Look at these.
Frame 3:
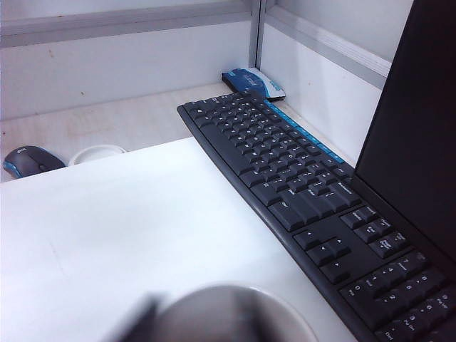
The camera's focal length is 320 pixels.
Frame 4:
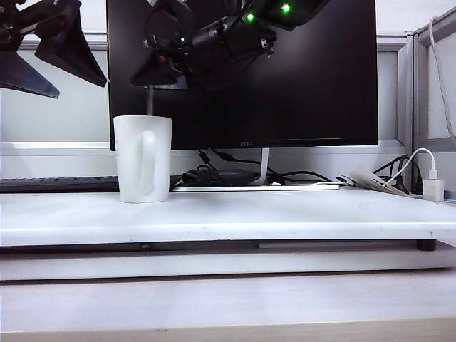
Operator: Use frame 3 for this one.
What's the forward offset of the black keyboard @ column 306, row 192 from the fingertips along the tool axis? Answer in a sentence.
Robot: Depth-wise, along the approach, the black keyboard @ column 306, row 192 lies in front of the fingers by 23.0 centimeters.
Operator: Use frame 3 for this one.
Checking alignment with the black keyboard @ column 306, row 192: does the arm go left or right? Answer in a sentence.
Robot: To bring the tool in line with the black keyboard @ column 306, row 192, nudge it right.
